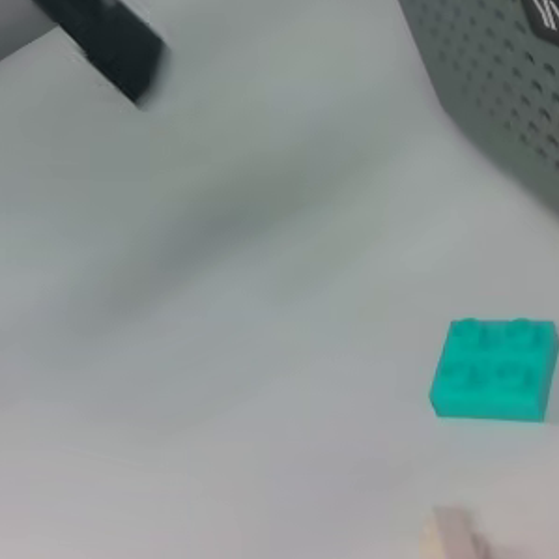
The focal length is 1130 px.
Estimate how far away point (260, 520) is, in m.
0.342
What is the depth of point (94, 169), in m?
0.546
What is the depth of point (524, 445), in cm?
32.2
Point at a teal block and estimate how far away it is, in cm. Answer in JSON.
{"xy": [496, 367], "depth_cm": 33.5}
